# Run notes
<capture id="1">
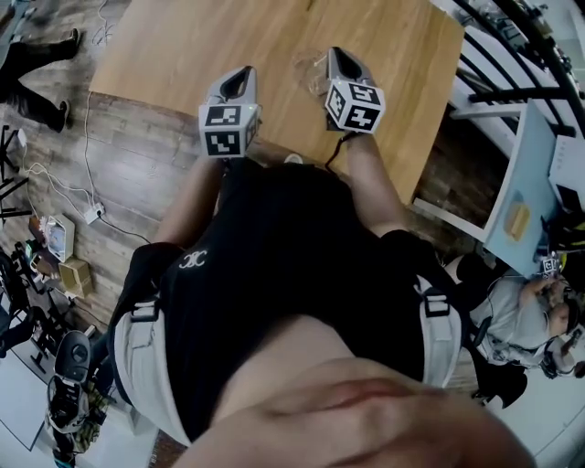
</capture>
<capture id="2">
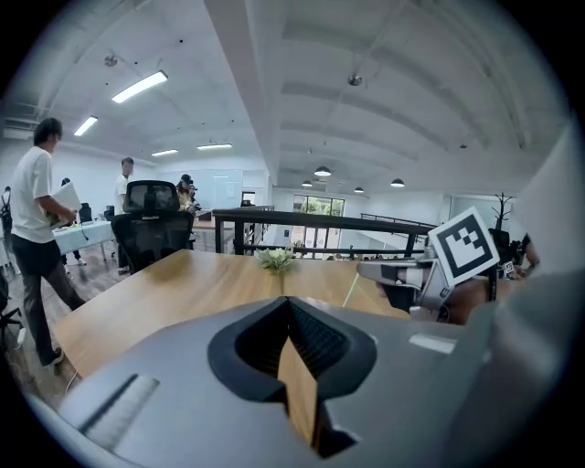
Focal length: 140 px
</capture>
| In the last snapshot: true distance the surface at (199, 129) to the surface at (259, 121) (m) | 3.90 |
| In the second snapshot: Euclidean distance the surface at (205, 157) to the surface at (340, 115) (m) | 4.97 |
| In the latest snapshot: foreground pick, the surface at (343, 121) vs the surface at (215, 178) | surface at (343, 121) |
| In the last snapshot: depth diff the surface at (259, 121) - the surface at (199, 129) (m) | -2.00 |
